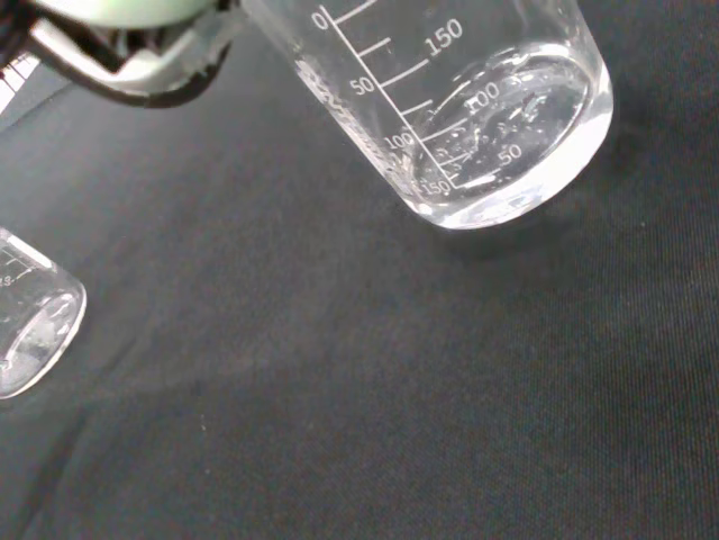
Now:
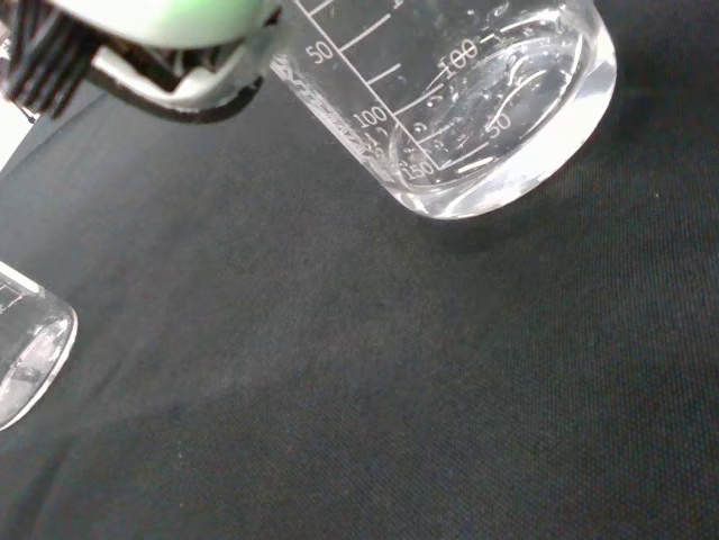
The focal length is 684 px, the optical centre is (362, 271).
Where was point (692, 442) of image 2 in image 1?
[663, 435]
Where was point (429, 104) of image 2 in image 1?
[454, 134]
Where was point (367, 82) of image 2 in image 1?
[401, 112]
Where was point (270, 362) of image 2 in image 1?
[288, 347]
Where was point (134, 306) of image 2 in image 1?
[146, 286]
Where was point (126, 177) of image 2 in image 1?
[128, 156]
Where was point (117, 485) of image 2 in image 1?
[141, 451]
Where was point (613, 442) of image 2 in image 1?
[599, 432]
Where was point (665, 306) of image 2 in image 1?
[646, 321]
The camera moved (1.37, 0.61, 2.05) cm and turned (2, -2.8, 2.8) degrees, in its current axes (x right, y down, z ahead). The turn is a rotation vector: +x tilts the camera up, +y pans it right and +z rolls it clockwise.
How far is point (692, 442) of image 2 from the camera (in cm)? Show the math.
In image 1: (663, 435)
Lens distortion: small
Corrected for the turn = (663, 435) rotated by (-2, 2.8, -2.8) degrees = (715, 448)
Disparity in x = 715 − 692 = 23 px
Pixels from centre = 715 − 362 = 353 px
Depth = (focal length × move right − pixels from centre × move ahead) / disparity = (684 × 1.37 − 353 × 2.05) / 23 = (937.08 − 723.65) / 23 = 213.43 / 23 = 9.3 cm
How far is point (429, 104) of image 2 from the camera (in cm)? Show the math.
In image 1: (454, 134)
Lens distortion: small
Corrected for the turn = (454, 134) rotated by (-2, 2.8, -2.8) degrees = (481, 153)
Disparity in x = 481 − 429 = 52 px
Pixels from centre = 481 − 362 = 119 px
Depth = (focal length × move right − pixels from centre × move ahead) / disparity = (684 × 1.37 − 119 × 2.05) / 52 = (937.08 − 243.95) / 52 = 693.13 / 52 = 13.3 cm
